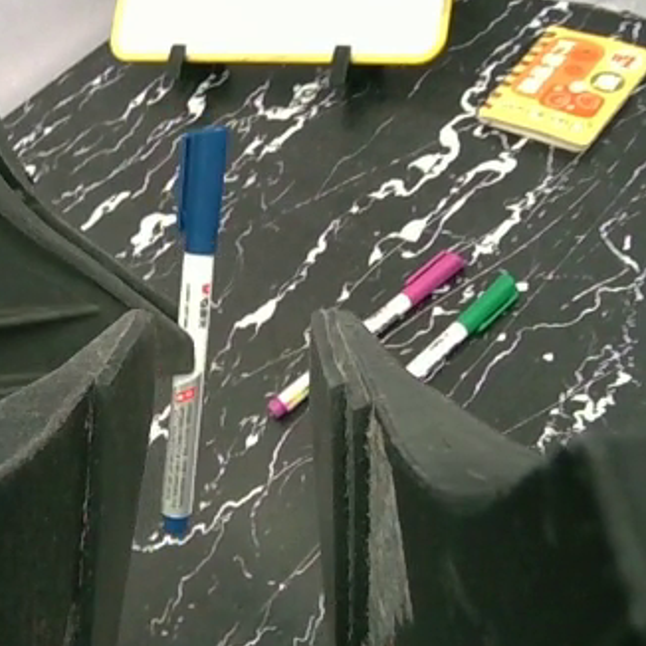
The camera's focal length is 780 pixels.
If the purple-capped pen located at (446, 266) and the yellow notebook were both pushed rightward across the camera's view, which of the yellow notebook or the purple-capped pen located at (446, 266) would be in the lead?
the yellow notebook
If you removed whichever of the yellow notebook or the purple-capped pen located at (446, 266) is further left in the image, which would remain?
the yellow notebook
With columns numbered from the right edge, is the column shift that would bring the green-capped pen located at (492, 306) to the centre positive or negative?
positive
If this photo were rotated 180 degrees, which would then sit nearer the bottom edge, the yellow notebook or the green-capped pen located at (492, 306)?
the yellow notebook
